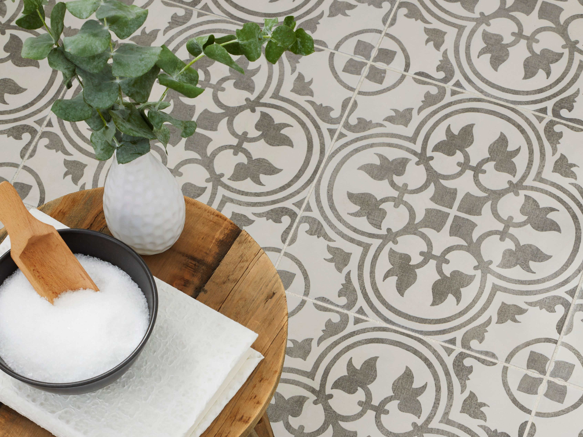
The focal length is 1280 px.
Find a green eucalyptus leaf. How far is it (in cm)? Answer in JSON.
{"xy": [122, 17], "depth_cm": 125.0}
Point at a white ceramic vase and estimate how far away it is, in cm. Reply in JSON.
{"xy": [143, 204], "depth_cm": 139.7}
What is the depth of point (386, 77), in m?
2.06
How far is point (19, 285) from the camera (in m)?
1.34
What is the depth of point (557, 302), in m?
1.92
